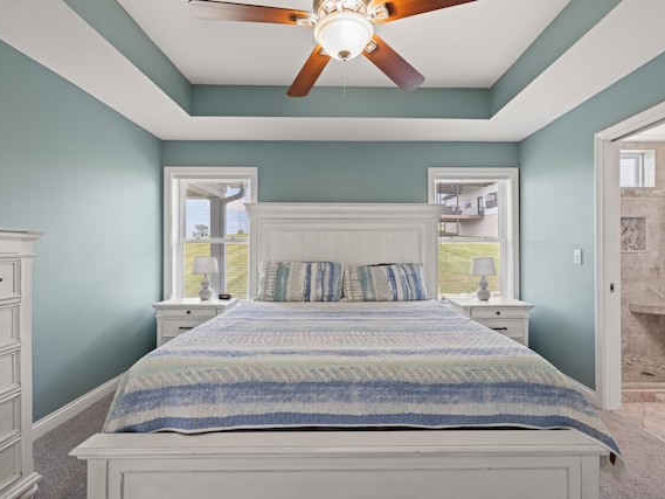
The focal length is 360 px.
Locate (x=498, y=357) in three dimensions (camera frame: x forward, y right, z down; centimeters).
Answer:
(148, 70, 45)

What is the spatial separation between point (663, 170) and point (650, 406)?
8.34 ft

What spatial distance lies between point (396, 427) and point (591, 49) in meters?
2.34

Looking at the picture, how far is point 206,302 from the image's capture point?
354 cm

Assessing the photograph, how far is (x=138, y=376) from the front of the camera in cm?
147

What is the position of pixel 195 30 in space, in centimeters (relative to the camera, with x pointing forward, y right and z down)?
(247, -92, -148)

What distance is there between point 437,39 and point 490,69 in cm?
68

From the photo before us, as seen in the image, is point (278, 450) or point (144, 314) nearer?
point (278, 450)

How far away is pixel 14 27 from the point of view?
1930mm

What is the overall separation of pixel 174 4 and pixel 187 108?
102 cm

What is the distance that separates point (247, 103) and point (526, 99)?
2326 mm

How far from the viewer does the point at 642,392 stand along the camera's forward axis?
2757 mm

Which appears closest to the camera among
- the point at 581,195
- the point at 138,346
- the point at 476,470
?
the point at 476,470

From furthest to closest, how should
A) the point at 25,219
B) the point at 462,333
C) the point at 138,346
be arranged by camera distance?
the point at 138,346 > the point at 25,219 > the point at 462,333

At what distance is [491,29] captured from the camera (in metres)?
2.37

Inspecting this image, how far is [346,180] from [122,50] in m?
2.15

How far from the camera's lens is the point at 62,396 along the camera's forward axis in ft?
8.30

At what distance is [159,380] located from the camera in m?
1.45

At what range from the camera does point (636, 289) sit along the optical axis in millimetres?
3703

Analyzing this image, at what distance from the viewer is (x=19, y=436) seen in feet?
5.56

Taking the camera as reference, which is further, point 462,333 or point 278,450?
point 462,333

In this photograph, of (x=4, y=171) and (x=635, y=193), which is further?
(x=635, y=193)

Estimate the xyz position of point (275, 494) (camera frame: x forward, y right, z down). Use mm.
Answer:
(1317, -207, 898)
